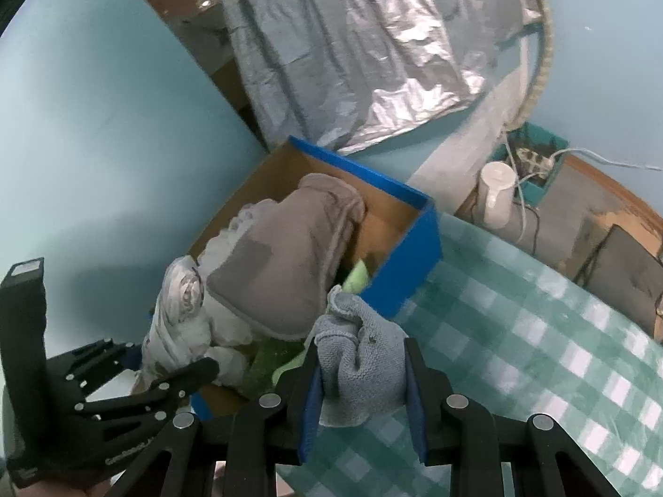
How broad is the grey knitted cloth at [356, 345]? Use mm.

32 millimeters.

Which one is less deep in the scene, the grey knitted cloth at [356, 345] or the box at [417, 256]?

The grey knitted cloth.

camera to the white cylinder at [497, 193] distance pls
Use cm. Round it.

84 centimeters.

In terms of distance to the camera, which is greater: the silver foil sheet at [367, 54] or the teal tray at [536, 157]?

The teal tray.

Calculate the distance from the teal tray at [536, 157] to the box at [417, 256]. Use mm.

1104 millimeters.

